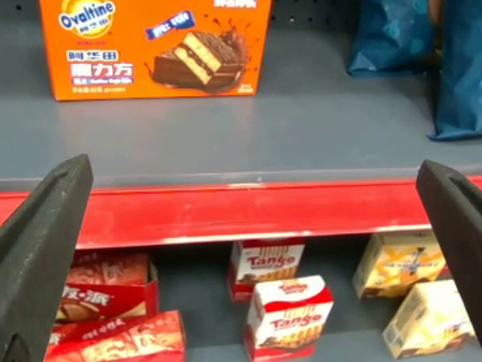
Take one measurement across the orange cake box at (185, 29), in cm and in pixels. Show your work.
Physical size ≈ 17.2 cm
Edge pixels: (43, 29), (266, 29)
Size in pixels = 266 - 43 = 223 px
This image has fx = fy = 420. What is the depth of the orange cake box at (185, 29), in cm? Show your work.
Depth = focal length · physical size / size in pixels = 420 · 17.2 / 223 = 32.4 cm
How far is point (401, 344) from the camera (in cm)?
60.8
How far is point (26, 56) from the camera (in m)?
0.397
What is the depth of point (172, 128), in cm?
33.3
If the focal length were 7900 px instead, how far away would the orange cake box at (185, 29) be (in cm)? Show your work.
Depth = focal length · physical size / size in pixels = 7900 · 17.2 / 223 = 609.3 cm
